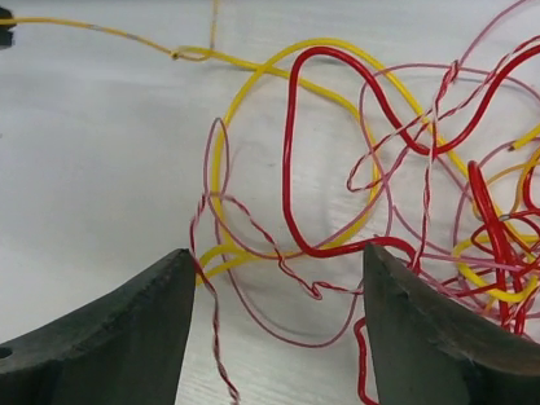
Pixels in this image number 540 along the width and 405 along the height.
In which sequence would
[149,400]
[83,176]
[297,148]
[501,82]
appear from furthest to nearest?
[83,176] → [297,148] → [501,82] → [149,400]

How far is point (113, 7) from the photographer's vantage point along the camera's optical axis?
0.263m

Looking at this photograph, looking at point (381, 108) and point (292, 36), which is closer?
point (381, 108)

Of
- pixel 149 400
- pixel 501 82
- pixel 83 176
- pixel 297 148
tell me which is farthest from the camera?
pixel 83 176

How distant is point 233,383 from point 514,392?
183 millimetres

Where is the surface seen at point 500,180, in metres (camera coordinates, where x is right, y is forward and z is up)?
(0.091, 0.196, 0.009)

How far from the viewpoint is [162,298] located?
0.115m

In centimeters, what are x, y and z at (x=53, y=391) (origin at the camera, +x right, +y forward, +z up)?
(-2.7, 6.6, -2.4)

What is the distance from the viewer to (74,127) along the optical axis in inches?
10.17

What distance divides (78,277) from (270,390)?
0.343 ft

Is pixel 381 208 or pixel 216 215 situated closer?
pixel 381 208

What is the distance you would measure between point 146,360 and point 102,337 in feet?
0.069

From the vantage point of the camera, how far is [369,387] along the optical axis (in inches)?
7.87

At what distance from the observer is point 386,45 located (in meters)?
0.219

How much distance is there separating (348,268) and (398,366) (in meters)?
0.108

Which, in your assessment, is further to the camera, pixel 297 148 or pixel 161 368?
pixel 297 148

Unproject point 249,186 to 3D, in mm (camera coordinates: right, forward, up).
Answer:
(-9, 227, 7)

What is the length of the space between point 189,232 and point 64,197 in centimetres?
7.0

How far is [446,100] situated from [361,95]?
0.035m

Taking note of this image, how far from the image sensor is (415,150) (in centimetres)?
20.8

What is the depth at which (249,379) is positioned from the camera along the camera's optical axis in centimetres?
21.4

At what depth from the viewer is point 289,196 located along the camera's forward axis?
221 mm

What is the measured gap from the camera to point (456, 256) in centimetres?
19.5
